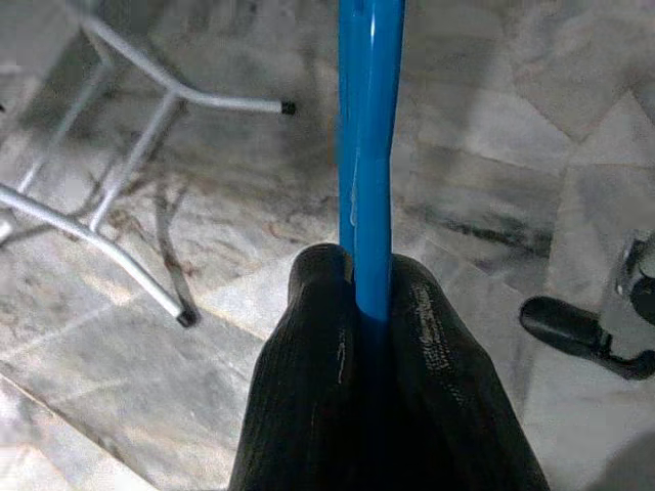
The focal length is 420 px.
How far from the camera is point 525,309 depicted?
665 mm

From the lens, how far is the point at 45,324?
868 mm

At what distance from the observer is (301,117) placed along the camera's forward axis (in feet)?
2.936

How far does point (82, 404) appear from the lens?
791mm

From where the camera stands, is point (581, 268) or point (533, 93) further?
point (533, 93)

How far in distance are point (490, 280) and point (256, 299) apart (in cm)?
42.0

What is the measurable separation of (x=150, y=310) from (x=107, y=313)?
99 millimetres

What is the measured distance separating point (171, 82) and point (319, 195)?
36.1 centimetres

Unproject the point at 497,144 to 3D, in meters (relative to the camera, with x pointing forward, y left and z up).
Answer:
(0.785, -0.318, 0.191)

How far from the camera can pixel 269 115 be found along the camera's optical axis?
91.6 cm

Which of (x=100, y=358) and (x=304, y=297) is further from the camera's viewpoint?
(x=100, y=358)

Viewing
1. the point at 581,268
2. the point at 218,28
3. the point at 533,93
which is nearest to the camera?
the point at 581,268

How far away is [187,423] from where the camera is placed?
734mm

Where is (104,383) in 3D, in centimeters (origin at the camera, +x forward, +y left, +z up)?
(79.4, 43.3, -26.5)

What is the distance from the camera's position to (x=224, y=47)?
100.7 centimetres

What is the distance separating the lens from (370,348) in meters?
0.066

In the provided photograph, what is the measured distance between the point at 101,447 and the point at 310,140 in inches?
27.93

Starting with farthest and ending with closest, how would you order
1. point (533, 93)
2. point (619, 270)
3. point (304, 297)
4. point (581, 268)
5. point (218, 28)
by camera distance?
point (218, 28)
point (533, 93)
point (581, 268)
point (619, 270)
point (304, 297)

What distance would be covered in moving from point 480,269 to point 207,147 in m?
0.629

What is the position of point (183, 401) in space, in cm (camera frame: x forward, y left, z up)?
(74.8, 26.5, -28.2)

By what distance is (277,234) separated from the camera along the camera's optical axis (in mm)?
816

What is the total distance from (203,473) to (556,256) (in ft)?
2.299

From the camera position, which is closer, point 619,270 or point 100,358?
point 619,270
